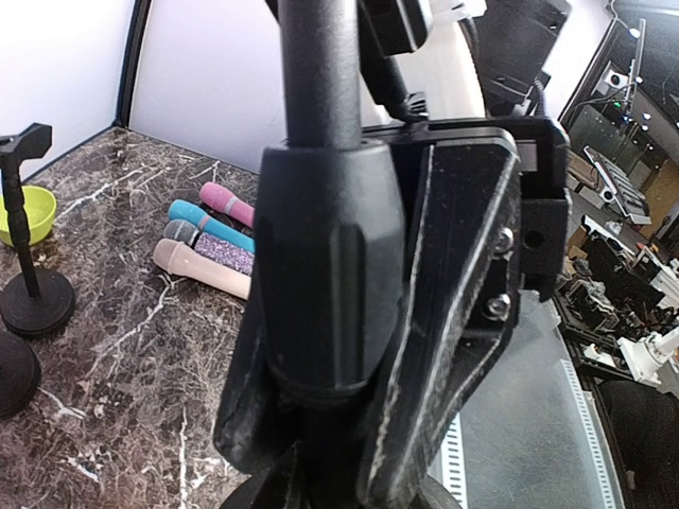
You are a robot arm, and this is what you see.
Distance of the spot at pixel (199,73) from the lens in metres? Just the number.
0.744
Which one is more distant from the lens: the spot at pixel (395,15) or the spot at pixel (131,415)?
spot at pixel (131,415)
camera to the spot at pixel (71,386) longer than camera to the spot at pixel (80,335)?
No
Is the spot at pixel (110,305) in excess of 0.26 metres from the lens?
Yes
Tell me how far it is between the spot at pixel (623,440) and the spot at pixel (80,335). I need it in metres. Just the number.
1.019
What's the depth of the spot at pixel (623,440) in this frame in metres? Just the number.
0.550
